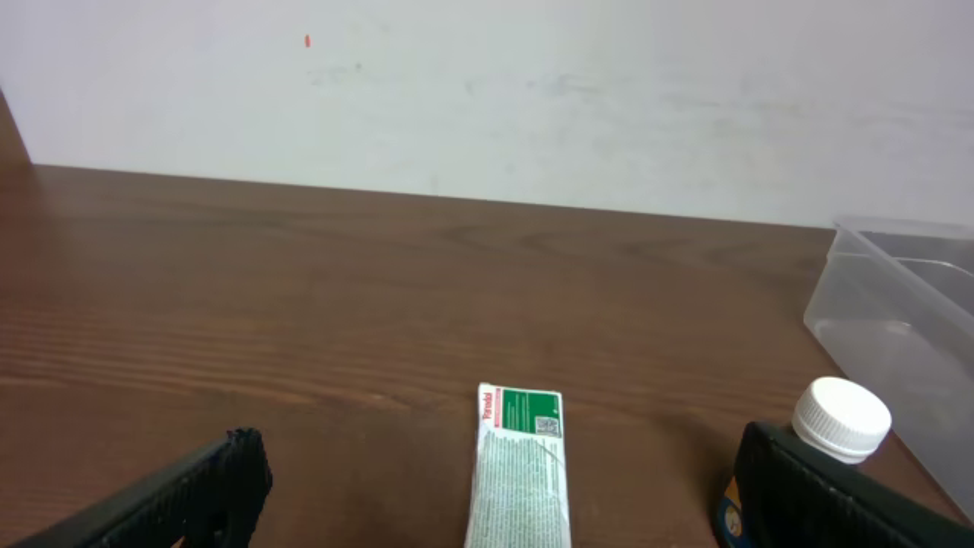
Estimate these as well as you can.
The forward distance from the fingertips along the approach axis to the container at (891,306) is 229 millimeters.
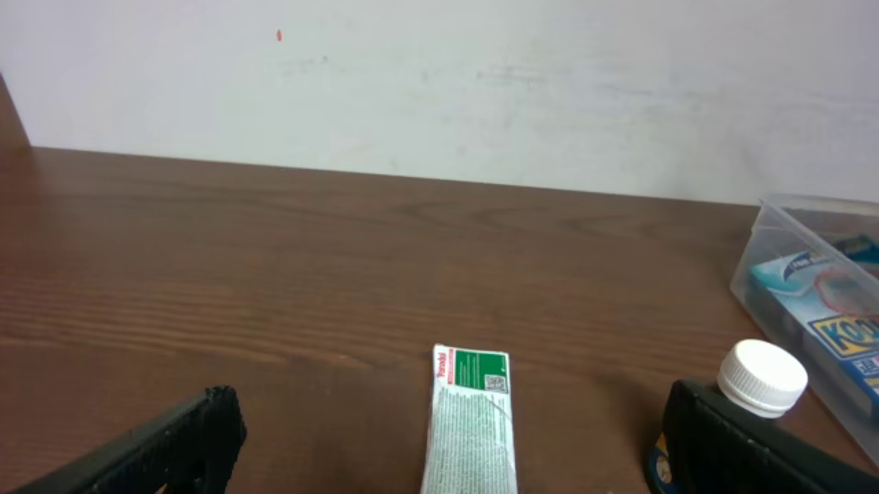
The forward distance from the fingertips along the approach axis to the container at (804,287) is 230 millimeters.
